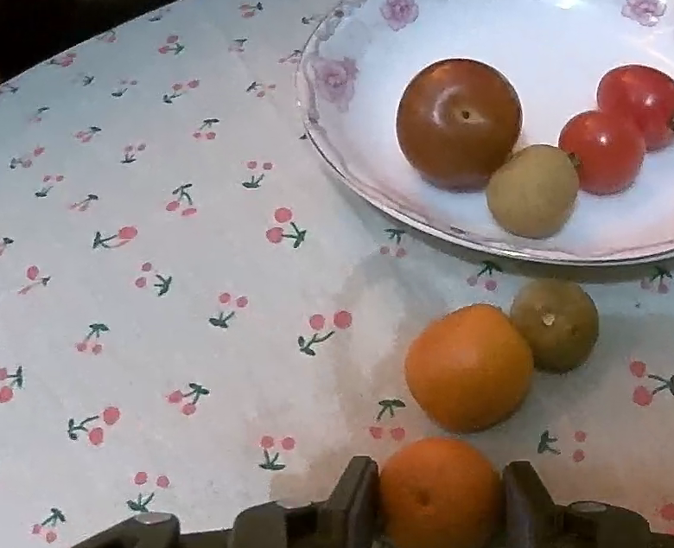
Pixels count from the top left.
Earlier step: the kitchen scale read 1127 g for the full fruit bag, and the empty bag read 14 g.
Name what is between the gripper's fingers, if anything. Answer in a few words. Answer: an orange, mandarin-like fruit
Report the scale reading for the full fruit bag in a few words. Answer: 1127 g
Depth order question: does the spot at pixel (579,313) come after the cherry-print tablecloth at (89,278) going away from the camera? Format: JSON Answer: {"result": false}
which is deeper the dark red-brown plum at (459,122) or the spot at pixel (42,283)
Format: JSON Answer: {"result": "spot at pixel (42,283)"}
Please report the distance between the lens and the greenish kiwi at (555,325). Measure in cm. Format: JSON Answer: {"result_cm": 16.9}
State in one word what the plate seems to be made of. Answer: porcelain
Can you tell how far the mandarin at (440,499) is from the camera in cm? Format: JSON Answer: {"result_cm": 14.0}
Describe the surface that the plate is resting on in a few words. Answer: a table with a cherry-print tablecloth
